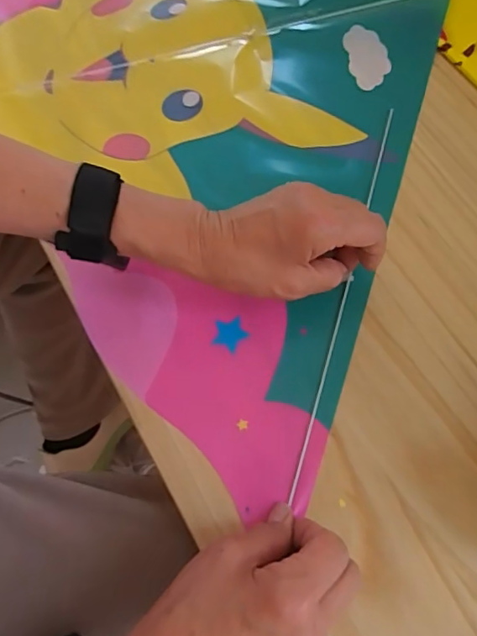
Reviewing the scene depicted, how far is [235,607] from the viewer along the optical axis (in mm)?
247

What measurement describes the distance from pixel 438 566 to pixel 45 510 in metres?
0.274

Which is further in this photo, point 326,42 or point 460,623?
point 326,42

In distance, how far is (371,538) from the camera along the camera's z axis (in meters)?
0.312

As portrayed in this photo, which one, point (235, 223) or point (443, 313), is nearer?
point (235, 223)

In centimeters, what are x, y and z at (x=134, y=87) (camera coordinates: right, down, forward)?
(-9.4, -21.4, 46.9)

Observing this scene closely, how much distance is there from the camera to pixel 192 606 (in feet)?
0.828

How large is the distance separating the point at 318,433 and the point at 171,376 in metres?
0.116

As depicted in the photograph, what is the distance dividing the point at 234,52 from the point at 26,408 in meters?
0.717

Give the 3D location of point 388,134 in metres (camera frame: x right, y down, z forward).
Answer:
(0.134, -0.162, 0.418)

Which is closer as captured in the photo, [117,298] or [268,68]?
[117,298]

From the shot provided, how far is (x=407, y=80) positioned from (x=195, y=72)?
0.654 feet

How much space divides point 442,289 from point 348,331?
82mm

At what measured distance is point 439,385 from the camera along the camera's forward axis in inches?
13.46

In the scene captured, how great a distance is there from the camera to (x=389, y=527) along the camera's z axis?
12.36 inches

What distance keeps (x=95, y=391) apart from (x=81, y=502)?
1.133 feet

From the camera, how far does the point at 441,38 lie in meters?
0.438

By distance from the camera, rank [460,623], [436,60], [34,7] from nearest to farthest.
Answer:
[460,623] < [436,60] < [34,7]

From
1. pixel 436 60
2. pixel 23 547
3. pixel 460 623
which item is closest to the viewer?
pixel 460 623

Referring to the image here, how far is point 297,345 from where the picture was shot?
1.201ft

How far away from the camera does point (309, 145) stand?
42.6cm

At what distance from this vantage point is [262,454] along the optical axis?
343 millimetres

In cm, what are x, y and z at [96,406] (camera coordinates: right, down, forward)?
(-19.8, 12.5, 73.6)
